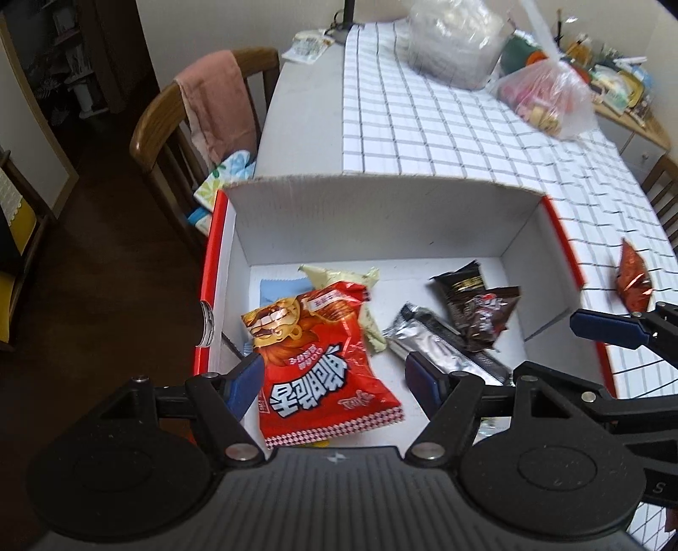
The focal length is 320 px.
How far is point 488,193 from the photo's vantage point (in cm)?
23.5

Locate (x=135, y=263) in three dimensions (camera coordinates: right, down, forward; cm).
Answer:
(-84.3, -8.0, 114.1)

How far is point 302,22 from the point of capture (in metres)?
0.677

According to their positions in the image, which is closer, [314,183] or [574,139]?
[314,183]

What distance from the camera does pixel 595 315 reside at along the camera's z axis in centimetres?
14.8

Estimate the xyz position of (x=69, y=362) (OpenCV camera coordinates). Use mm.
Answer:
(-1068, 320, 902)

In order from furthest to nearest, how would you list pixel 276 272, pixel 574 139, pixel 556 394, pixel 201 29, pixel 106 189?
pixel 106 189, pixel 201 29, pixel 574 139, pixel 276 272, pixel 556 394

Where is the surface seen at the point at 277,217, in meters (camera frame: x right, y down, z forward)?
(-0.047, -0.052, 0.250)

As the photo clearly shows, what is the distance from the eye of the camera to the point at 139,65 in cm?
177.0

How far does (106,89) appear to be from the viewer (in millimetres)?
1614

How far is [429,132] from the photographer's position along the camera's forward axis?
0.430m

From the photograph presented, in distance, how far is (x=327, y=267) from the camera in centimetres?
30.7

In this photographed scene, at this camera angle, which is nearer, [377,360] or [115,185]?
[377,360]

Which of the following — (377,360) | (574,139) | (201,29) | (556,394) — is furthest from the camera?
(201,29)

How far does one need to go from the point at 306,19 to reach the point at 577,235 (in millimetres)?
868

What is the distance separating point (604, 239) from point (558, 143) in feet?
0.771

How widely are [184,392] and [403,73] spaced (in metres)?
0.669

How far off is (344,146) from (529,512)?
16.72 inches

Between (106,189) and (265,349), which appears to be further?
(106,189)

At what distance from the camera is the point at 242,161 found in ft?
2.145

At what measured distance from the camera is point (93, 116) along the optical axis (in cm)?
182.9

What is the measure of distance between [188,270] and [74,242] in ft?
2.495

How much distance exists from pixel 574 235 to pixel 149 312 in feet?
4.123
